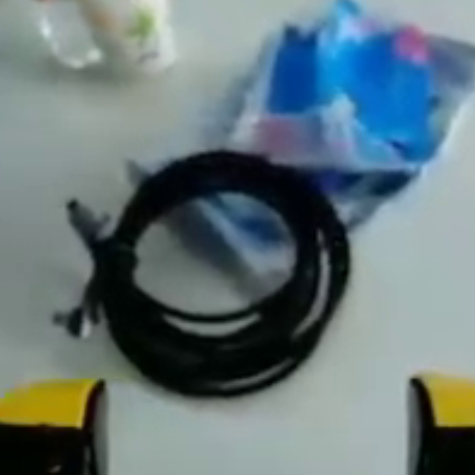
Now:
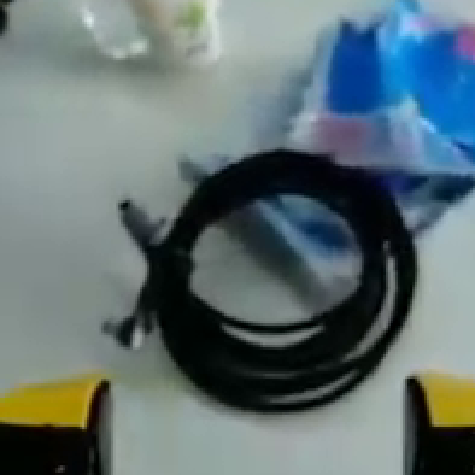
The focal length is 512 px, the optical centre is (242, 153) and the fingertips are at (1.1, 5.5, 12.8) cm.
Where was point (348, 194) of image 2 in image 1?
[282, 191]
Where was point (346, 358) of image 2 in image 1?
[281, 346]
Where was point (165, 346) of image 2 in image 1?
[111, 335]
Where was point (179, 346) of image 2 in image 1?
[124, 335]
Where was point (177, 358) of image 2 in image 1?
[122, 347]
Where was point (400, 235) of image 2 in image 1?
[334, 229]
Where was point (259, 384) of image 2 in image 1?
[199, 371]
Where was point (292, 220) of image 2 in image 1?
[231, 217]
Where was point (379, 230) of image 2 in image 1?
[312, 225]
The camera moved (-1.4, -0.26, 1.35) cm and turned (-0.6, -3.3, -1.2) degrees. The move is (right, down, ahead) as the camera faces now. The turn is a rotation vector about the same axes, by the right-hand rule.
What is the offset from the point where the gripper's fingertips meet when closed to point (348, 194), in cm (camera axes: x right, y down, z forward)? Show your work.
Match in image 1: (282, 191)
Lens distortion: small
Corrected for the turn = (282, 191) rotated by (0.6, 3.3, 1.2) degrees = (311, 187)
Disparity in x = 311 - 348 = -37 px
Pixels from centre = 311 - 242 = 69 px
Depth = (focal length × move right - pixels from centre × move ahead) / disparity = (512 × (-1.4) - 69 × 1.35) / (-37) = (-716.8 - 93.15) / (-37) = -809.95 / (-37) = 21.9 cm
Right of the camera = (x - centre x) × depth / focal length = (348 - 242) × 21.9 / 512 = 4.5 cm
Down from the camera = (y - centre y) × depth / focal length = (194 - 153) × 21.9 / 512 = 1.8 cm
Offset = (right, down, depth) - fingertips = (4.5, 1.8, 21.9) - (1.1, 5.5, 12.8) = (3.4, -3.7, 9.1) cm
Between the fingers? no
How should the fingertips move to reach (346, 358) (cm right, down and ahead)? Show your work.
Match in image 1: (281, 346)
Lens distortion: too large to triangulate
Estimated depth ≈ 18.0 cm
Right of the camera ≈ 3.9 cm
Down from the camera ≈ 7.8 cm
Offset = (right, down, depth) - fingertips = (3.9, 7.8, 18.0) - (1.1, 5.5, 12.8) = (2.8, 2.3, 5.2) cm
Between the fingers? no
